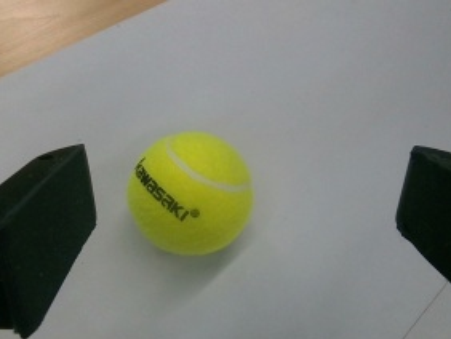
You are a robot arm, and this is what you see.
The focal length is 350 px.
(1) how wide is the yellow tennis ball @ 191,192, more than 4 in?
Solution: no
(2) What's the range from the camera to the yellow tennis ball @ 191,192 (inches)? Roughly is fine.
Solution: approximately 6 in
